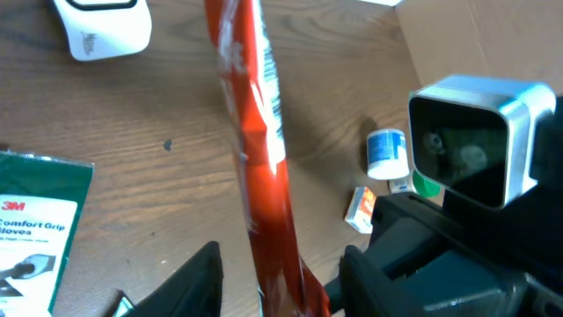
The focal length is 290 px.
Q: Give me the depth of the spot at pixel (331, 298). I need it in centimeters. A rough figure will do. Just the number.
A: 11
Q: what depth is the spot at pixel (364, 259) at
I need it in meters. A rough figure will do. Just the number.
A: 0.08
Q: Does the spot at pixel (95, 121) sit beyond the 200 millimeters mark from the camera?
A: yes
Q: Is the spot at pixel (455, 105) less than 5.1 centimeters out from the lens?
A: no
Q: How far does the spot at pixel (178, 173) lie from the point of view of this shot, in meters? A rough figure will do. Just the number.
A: 0.38
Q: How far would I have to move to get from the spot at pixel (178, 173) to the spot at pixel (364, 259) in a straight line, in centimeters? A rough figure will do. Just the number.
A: 34
